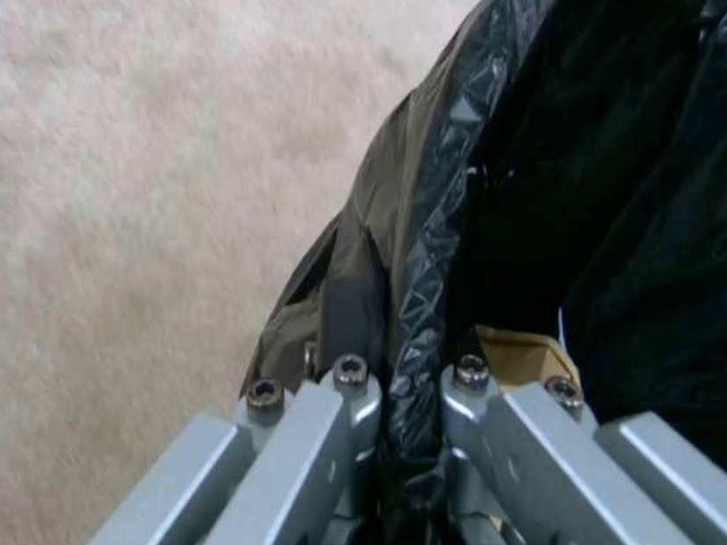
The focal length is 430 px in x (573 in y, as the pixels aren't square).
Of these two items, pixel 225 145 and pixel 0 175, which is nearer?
pixel 0 175

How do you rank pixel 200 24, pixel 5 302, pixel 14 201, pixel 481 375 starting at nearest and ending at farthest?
pixel 481 375 → pixel 5 302 → pixel 14 201 → pixel 200 24

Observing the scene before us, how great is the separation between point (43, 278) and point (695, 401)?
53.6 cm

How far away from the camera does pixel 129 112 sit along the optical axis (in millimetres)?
542

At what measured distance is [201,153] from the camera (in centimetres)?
55.7

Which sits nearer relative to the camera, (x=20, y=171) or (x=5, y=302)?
(x=5, y=302)

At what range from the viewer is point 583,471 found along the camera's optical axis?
70 millimetres

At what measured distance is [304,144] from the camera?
0.629 meters

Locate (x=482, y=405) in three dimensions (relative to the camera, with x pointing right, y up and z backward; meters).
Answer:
(0.026, -0.022, -0.096)

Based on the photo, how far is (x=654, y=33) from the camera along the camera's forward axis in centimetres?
14.7

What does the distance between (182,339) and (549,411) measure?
441 millimetres

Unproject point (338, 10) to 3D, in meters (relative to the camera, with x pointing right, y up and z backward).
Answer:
(-0.048, 0.368, -0.793)

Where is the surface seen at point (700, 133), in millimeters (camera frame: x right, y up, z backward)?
(131, 41, -170)

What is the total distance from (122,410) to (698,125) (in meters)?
0.460

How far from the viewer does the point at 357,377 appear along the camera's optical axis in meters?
0.094

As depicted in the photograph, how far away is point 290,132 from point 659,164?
20.37 inches

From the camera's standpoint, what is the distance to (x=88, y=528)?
1.189ft

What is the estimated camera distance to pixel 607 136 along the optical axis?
0.577 feet

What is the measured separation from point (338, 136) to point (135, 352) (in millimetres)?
376

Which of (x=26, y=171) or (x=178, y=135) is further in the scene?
(x=178, y=135)

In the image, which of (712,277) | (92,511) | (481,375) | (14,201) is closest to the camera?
(481,375)

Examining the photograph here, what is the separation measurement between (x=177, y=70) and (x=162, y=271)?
0.251m

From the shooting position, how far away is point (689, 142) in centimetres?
17.3
